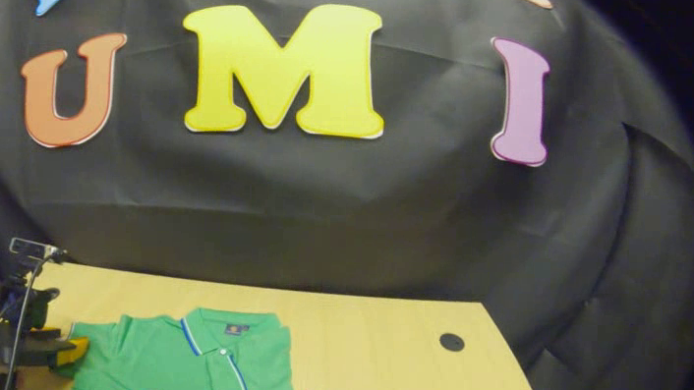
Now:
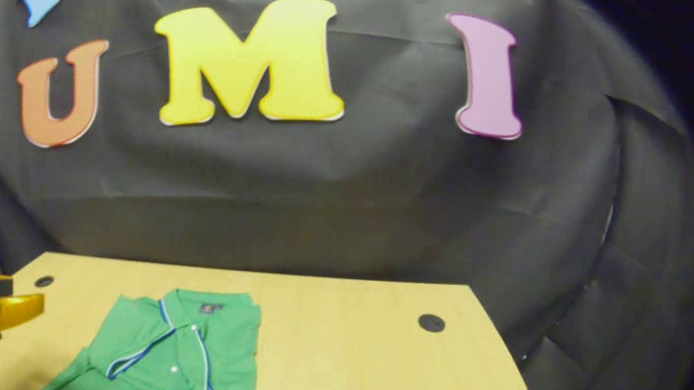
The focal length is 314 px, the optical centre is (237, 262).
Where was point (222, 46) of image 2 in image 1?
[259, 50]
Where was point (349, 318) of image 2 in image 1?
[376, 339]
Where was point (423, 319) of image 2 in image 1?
[444, 338]
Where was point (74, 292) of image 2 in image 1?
[83, 306]
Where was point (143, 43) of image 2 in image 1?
[167, 39]
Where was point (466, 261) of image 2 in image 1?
[481, 280]
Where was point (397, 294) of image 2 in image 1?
[418, 312]
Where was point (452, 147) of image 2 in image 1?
[482, 171]
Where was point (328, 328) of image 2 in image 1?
[358, 349]
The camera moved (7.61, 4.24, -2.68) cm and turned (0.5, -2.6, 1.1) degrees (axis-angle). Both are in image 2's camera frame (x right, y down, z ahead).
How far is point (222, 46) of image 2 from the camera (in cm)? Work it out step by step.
In image 1: (259, 50)
Lens distortion: too large to triangulate
Depth ~ 46.2 cm
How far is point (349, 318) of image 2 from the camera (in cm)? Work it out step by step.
In image 1: (376, 339)
Lens distortion: too large to triangulate
Depth ~ 52.2 cm
